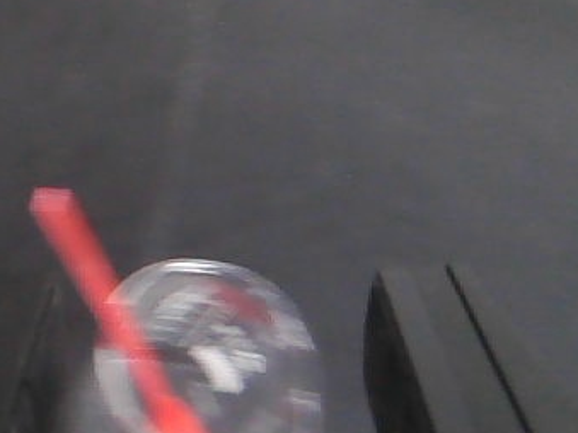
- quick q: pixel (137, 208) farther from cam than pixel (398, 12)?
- No.
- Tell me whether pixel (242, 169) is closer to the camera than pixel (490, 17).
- Yes.
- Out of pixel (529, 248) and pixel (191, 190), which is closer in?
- Pixel (191, 190).
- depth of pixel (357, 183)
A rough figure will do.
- Around 15 inches.
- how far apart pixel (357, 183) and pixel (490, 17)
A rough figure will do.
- Around 6 inches.
